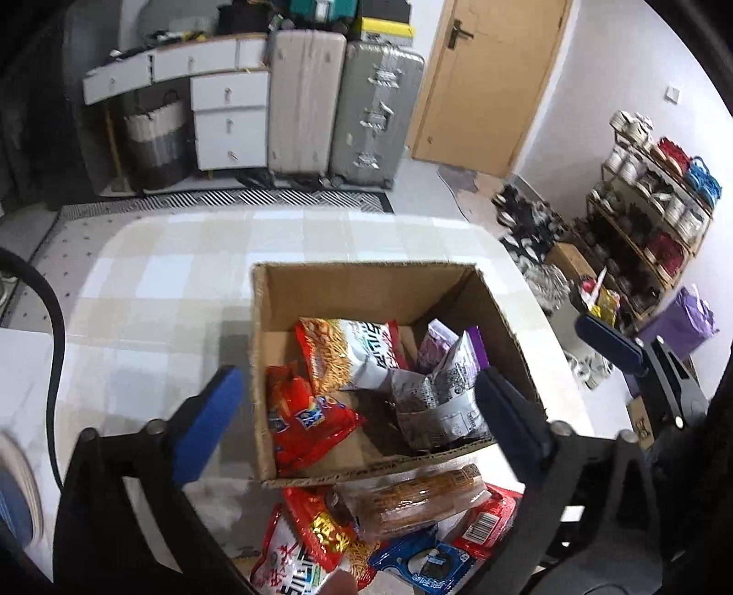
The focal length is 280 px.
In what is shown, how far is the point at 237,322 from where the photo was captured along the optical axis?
325 mm

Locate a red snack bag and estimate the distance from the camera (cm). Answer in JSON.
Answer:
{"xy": [306, 421], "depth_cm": 21.9}

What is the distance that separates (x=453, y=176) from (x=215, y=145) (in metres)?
1.948

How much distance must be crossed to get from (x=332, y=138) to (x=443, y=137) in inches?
50.16

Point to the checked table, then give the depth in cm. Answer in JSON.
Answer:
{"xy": [183, 275], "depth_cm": 35.2}

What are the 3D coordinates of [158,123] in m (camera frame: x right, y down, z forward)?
(-1.174, -0.956, 1.106)

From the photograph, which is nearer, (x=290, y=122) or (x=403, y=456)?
(x=403, y=456)

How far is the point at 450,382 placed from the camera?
0.654ft

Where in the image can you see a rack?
(650,220)

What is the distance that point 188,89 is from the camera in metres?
1.122

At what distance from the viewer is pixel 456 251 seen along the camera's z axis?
522 millimetres

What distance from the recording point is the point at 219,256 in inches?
15.35

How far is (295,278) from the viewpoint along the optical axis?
24.8cm

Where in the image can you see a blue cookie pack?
(426, 563)

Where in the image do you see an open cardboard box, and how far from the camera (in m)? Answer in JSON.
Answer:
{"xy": [366, 284], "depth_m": 0.270}

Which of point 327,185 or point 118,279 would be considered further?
point 327,185

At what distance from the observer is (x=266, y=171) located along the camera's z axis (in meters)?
1.609

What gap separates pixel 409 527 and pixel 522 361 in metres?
0.179

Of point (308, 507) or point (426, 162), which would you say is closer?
point (308, 507)

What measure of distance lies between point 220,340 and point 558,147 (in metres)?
3.055

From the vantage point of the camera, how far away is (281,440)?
8.45 inches

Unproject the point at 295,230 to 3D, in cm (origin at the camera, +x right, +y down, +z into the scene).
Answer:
(-10.9, -9.7, 46.1)
